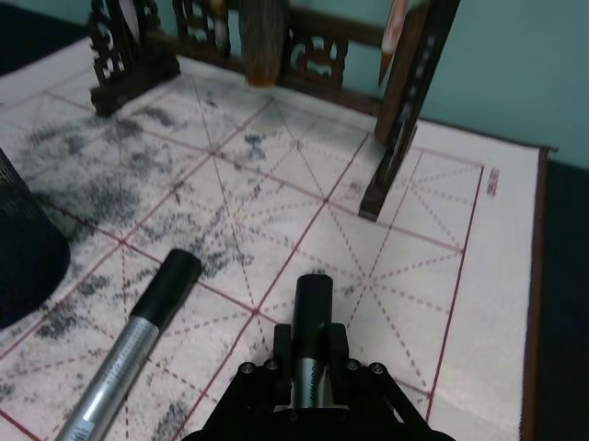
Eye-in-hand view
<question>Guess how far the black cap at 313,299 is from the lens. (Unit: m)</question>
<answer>Roughly 0.17 m.</answer>
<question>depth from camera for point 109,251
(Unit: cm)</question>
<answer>Roughly 22 cm.</answer>
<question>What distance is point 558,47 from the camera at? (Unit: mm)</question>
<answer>Roughly 271 mm.</answer>
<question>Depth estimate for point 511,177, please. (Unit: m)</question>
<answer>Roughly 0.29 m.</answer>
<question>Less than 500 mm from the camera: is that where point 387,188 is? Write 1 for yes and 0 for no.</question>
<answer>1</answer>
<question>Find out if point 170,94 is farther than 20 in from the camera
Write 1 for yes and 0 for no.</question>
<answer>0</answer>
